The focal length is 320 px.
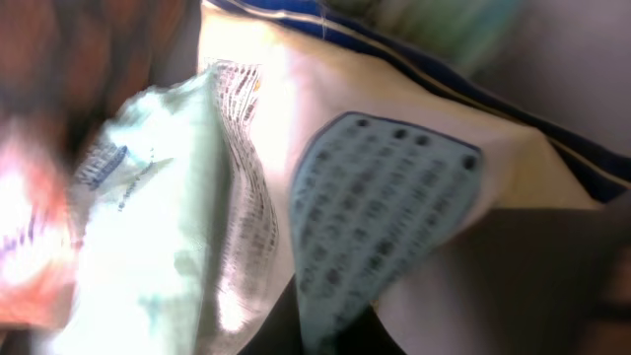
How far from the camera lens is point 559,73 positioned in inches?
6.78

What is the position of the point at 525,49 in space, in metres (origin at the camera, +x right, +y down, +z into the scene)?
(0.114, -0.070, 0.173)

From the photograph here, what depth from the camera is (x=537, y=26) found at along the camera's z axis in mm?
174

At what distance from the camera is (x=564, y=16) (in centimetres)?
17.3

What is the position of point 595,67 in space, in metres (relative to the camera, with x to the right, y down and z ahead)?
(0.151, -0.060, 0.171)

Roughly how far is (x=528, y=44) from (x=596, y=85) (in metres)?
0.04

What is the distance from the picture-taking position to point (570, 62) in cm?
17.2

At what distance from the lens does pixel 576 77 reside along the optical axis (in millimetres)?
172

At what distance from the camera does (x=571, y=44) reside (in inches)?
6.79

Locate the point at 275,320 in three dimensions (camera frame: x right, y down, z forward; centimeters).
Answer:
(-0.9, 3.0, 6.7)

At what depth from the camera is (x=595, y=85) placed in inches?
6.73

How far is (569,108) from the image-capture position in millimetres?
171

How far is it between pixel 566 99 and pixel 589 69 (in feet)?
0.07

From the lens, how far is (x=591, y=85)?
0.561ft
